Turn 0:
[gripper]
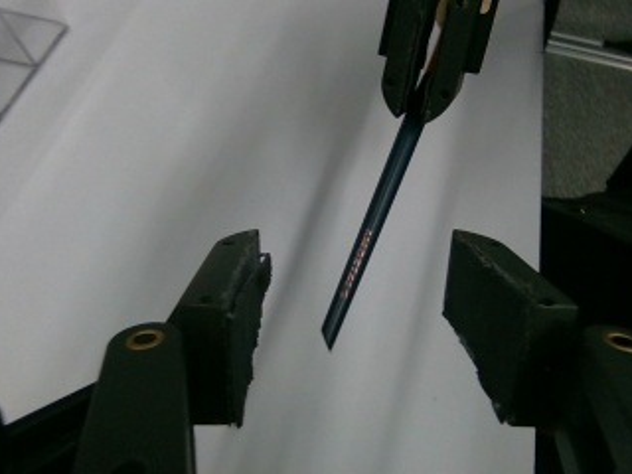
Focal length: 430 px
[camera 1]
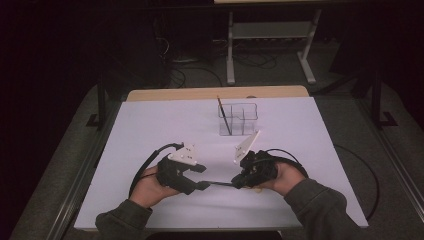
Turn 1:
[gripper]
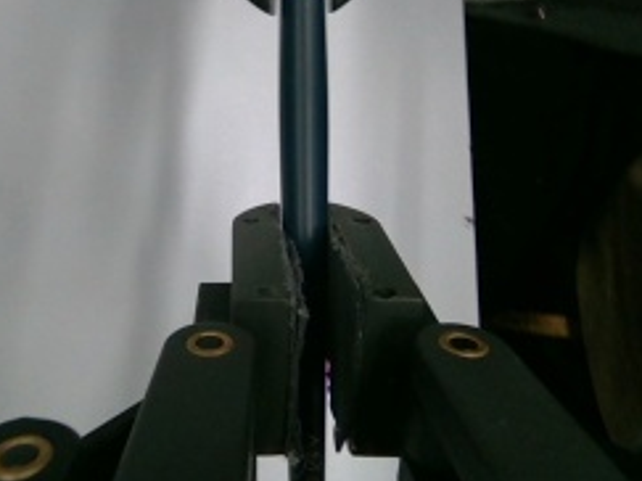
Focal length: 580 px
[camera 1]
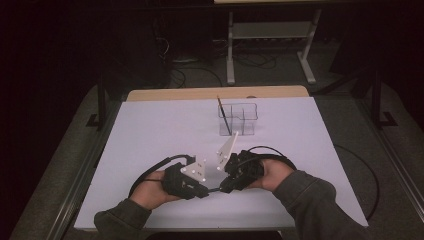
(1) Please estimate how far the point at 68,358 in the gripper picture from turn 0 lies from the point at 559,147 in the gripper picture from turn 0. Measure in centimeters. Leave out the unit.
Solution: 128.0
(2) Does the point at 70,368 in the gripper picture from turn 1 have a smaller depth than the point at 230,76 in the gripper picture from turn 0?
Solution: Yes
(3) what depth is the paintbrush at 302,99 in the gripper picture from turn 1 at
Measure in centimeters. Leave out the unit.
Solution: 9.0
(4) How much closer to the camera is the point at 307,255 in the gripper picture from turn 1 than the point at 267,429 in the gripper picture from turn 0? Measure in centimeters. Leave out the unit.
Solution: 8.8
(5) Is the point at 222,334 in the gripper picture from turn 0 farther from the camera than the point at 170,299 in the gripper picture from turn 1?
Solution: No
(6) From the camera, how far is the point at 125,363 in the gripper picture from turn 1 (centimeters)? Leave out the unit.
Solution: 17.2
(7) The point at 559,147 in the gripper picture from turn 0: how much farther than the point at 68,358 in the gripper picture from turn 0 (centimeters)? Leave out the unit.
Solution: 97.0
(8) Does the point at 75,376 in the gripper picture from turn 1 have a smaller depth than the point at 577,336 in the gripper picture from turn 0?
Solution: No
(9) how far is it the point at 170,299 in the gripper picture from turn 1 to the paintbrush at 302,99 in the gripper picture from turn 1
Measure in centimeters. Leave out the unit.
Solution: 10.7
